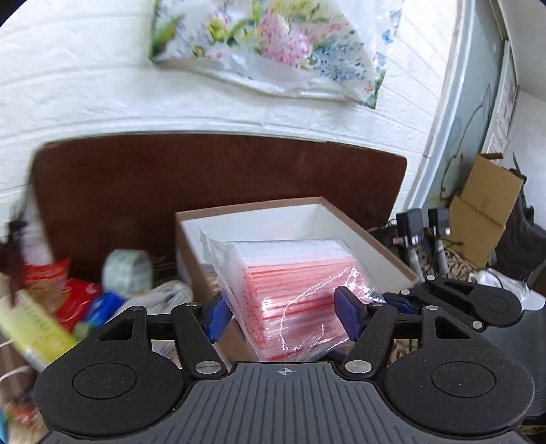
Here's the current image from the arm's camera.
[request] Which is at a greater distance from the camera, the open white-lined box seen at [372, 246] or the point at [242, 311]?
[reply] That would be the open white-lined box seen at [372, 246].
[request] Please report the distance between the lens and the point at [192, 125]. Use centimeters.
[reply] Maybe 34.1 centimeters.
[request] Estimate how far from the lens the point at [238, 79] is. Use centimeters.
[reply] About 32.9 centimeters from the camera.
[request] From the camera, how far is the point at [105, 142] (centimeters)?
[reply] 25.9 centimeters, roughly.
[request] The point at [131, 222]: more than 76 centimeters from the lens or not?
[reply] No.
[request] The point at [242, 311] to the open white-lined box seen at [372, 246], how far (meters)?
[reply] Somewhere around 0.368 meters.
